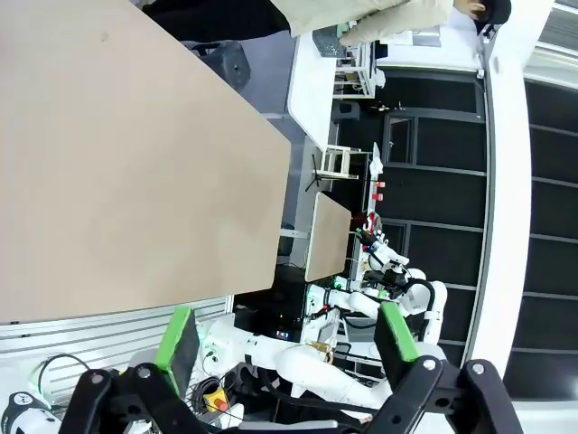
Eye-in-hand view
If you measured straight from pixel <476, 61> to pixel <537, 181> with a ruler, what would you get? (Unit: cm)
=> ~185.4 centimeters
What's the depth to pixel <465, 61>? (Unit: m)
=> ~3.706 meters
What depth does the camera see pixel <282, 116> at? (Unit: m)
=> ~1.534 meters
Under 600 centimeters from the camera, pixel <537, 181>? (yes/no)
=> Yes
